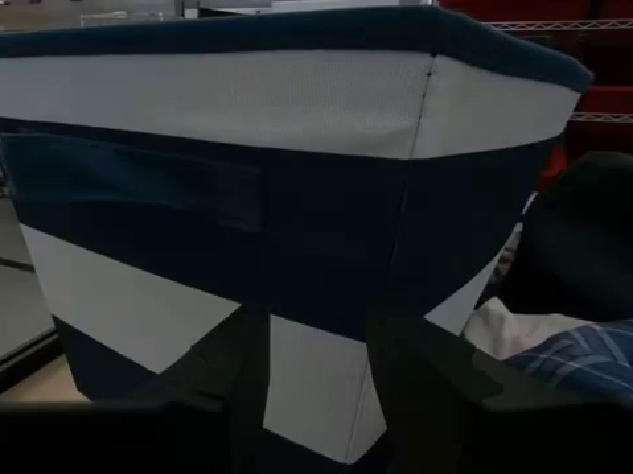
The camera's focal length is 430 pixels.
the cloth located at (x=623, y=361) lateral offset from the gripper axis: 5.3 inches to the right
the cloth located at (x=623, y=361) forward distance from tips along the gripper's axis: 2.2 inches
gripper line to the cloth located at (x=623, y=361), vertical (wrist cam): 2.1 inches down
